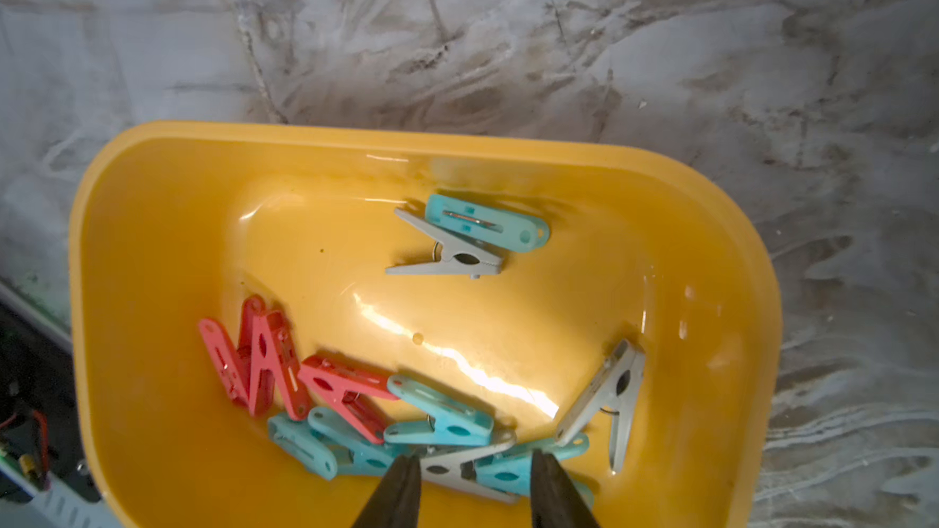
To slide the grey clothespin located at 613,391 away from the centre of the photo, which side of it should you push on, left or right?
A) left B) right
A

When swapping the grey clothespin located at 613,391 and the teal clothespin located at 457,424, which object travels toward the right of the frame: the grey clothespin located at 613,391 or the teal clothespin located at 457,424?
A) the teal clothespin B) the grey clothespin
A

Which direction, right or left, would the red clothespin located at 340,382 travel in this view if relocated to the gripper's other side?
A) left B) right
B

